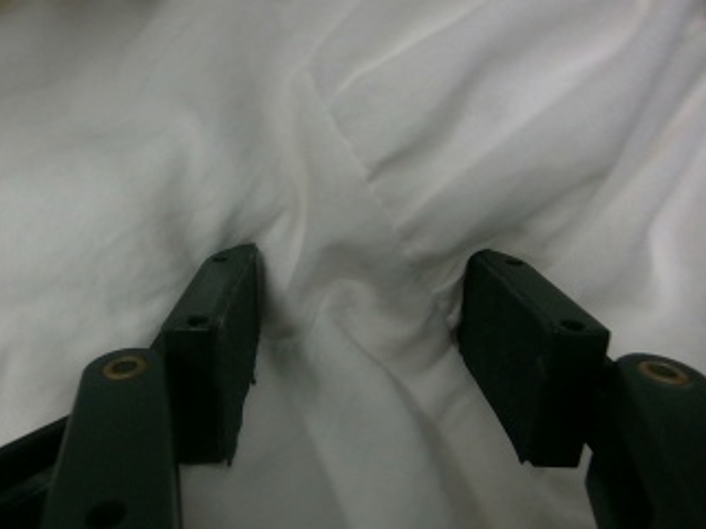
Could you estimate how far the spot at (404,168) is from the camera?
5.7 inches

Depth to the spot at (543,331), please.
3.1 inches

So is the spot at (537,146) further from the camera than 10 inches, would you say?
no

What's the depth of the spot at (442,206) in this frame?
5.5 inches

